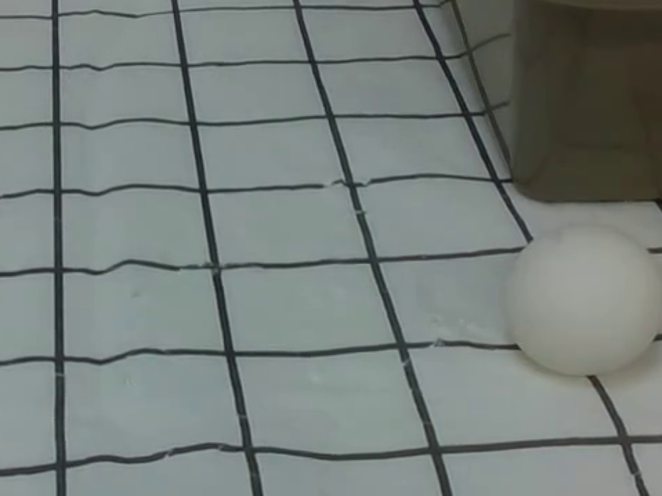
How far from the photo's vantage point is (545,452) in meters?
0.33

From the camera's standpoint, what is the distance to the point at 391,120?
17.61 inches

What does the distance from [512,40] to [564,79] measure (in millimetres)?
19

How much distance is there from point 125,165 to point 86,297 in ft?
0.23

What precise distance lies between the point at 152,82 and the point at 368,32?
3.59 inches

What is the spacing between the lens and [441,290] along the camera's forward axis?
0.38 metres

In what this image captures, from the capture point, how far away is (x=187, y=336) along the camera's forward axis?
0.35 metres

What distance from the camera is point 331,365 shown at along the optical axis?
0.34m

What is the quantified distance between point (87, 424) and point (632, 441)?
0.14m

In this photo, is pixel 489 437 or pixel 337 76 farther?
pixel 337 76

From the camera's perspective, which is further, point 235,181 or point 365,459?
point 235,181

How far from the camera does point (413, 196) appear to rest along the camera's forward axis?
41.1 centimetres

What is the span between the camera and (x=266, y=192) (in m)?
0.41

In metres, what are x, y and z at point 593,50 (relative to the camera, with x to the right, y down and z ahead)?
(0.071, -0.054, 0.361)

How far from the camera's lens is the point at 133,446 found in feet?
1.03

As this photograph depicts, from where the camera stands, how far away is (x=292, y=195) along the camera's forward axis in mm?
409

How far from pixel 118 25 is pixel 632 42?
210 millimetres

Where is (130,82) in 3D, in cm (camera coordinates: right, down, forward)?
(-7.3, -6.1, 45.7)

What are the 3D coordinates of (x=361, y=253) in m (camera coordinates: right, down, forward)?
(0.009, 0.002, 0.386)

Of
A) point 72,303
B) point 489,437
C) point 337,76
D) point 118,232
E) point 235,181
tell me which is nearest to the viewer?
point 489,437

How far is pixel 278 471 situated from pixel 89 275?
9.4 cm

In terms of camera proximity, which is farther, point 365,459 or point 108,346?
point 108,346

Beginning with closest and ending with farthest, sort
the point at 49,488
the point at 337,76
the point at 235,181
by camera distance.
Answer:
1. the point at 49,488
2. the point at 235,181
3. the point at 337,76
